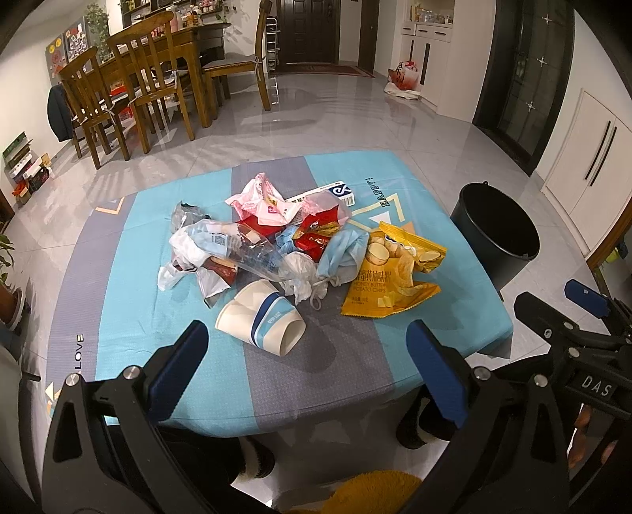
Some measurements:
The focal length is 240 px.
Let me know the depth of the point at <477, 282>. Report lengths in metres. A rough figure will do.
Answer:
0.32 metres
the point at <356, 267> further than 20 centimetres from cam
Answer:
yes
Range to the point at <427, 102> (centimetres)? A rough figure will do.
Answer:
184 centimetres
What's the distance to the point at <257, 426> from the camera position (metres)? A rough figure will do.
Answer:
0.22 metres
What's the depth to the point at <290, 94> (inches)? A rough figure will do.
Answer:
72 inches
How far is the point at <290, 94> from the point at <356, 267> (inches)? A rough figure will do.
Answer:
83 inches
